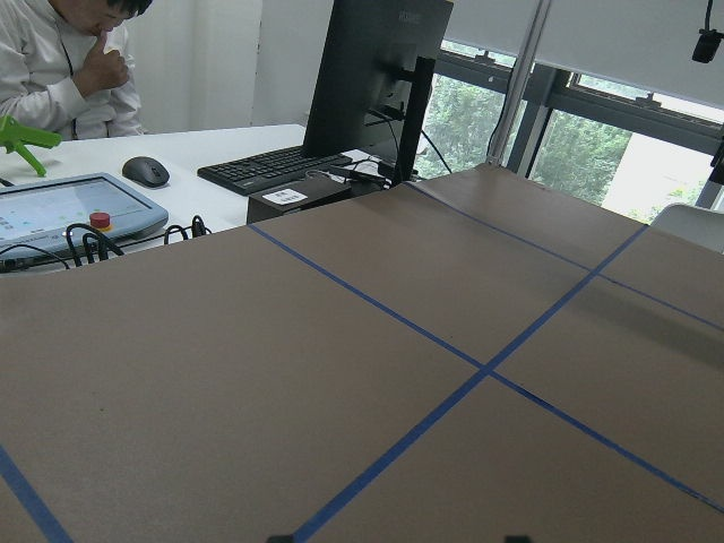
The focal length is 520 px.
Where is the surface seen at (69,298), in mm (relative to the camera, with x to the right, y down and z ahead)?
(-299, 25, 537)

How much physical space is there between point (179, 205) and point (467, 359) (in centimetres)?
66.7

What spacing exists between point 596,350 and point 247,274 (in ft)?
1.449

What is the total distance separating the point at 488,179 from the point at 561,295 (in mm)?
518

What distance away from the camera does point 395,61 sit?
1.062m

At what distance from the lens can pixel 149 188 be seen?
1049 mm

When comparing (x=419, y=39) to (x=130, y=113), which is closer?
(x=419, y=39)

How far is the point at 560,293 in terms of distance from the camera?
0.767 meters

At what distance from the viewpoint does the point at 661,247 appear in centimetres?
103.3

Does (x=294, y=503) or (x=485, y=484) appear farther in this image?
(x=485, y=484)

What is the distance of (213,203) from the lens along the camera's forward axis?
1043 mm

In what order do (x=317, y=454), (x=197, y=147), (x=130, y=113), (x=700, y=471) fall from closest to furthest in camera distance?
1. (x=317, y=454)
2. (x=700, y=471)
3. (x=197, y=147)
4. (x=130, y=113)

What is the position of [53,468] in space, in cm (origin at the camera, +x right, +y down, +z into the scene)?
(-21.6, 13.7, 36.7)

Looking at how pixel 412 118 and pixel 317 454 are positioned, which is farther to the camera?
pixel 412 118

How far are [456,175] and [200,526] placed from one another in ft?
3.217

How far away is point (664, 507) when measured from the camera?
445 millimetres

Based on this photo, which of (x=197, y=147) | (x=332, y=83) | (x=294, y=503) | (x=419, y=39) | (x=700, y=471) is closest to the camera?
(x=294, y=503)

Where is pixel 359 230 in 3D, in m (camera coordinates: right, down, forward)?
(-0.005, -0.068, 0.824)

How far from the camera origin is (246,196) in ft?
3.609

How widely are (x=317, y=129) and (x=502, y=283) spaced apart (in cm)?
43.5

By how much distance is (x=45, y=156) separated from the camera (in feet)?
3.555

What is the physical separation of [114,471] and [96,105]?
1.242m

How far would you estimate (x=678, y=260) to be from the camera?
988 millimetres
